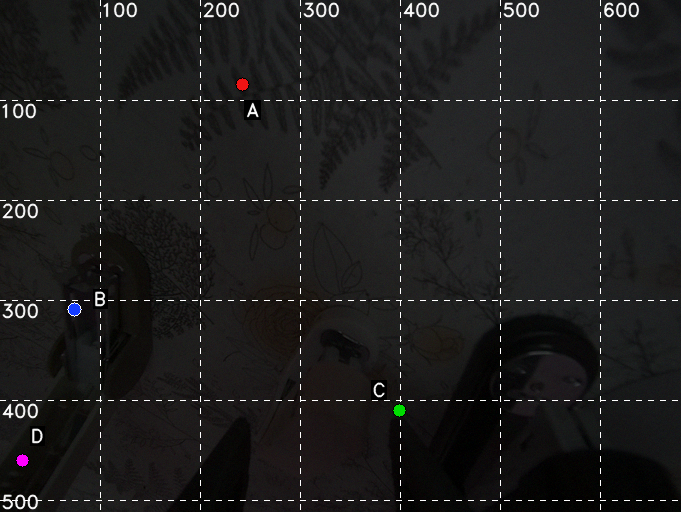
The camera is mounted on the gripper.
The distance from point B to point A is 3.9in.
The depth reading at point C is 5.0in.
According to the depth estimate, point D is 3.8in from the camera.
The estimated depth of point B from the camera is 3.9in.
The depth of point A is 3.2in.
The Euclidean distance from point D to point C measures 5.9in.
